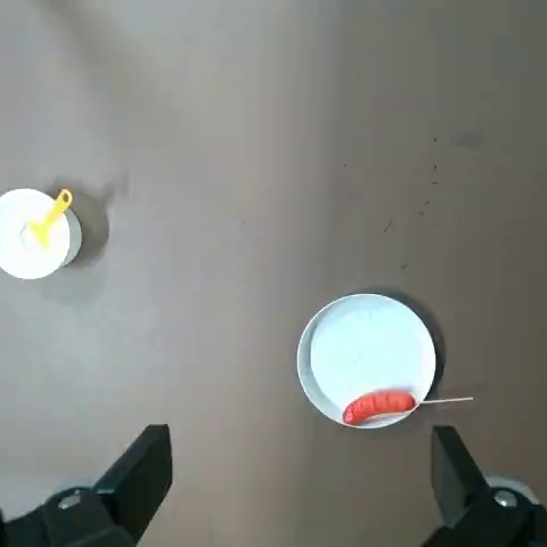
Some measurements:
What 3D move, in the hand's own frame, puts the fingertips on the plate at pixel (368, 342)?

Right by 2.4 inches / down by 3.4 inches / forward by 17.2 inches

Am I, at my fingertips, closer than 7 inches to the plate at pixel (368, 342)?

No

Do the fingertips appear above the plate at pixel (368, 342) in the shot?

No

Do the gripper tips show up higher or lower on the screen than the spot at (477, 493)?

Higher

